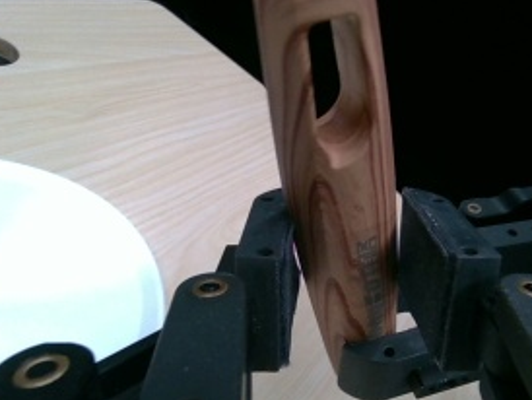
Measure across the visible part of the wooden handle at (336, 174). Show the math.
Real span ≈ 2.4 cm
Endpoints: (283, 182), (393, 167)
Span in pixels = √((393 - 283)² + (182 - 167)²) = 111 px
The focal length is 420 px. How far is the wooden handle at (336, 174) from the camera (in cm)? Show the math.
Distance = focal length × real span / span in pixels = 420 × 2.4 / 111 = 9.1 cm
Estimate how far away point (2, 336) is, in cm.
20.2
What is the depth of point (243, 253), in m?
0.08
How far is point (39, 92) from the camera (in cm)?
34.1
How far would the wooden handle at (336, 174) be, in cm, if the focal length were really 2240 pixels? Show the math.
Distance = focal length × real span / span in pixels = 2240 × 2.4 / 111 = 48.4 cm
